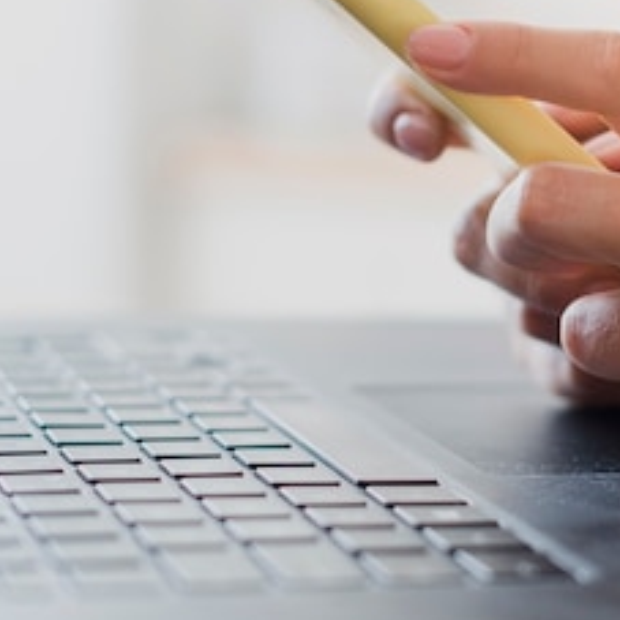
Operator: Please identify which of the black laptop keyboard and the laptop trackpad is nearest the camera.
Robot: the black laptop keyboard
Operator: whether point x=553, y=381 is farther from the viewer than point x=432, y=58
Robot: yes
Operator: Give me the direct distance from the black laptop keyboard at pixel x=167, y=473 to the laptop trackpad at pixel x=528, y=432. Answer in mm.
Robot: 157 mm
Operator: depth of the spacebar key at pixel x=348, y=443
Answer in mm.
Robot: 854 mm
Operator: How much further from the lens than point x=372, y=613 is point x=602, y=58? Answer in mm.
Robot: 140 mm
Operator: What's the distance between point x=602, y=58 and the spacebar key at pixel x=348, y=443? Answer in mm.
Robot: 121 mm
